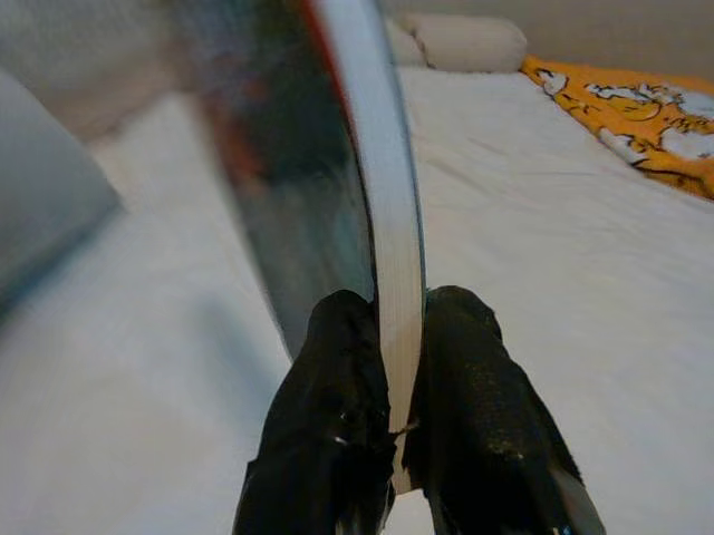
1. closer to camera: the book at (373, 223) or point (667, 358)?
It looks like the book at (373, 223) is nearer.
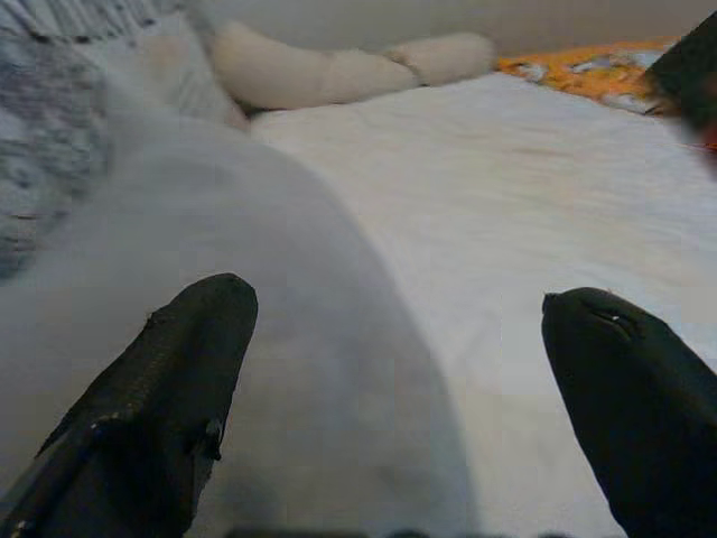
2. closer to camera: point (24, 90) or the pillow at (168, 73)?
It looks like point (24, 90) is nearer.
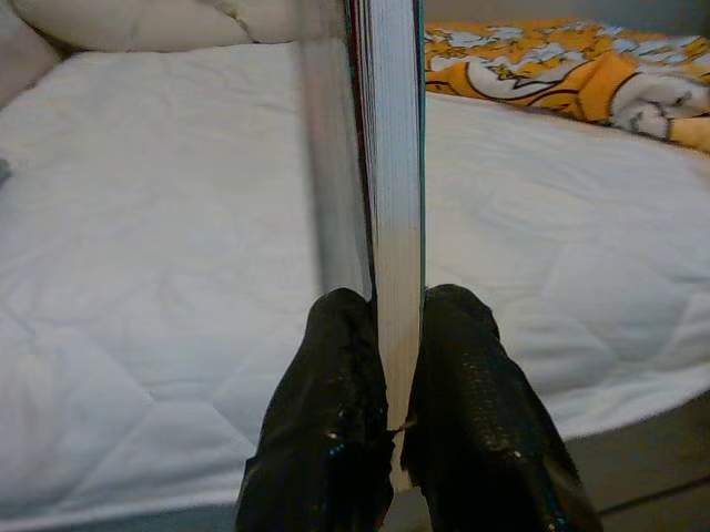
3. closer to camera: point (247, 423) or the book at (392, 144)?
It looks like the book at (392, 144) is nearer.
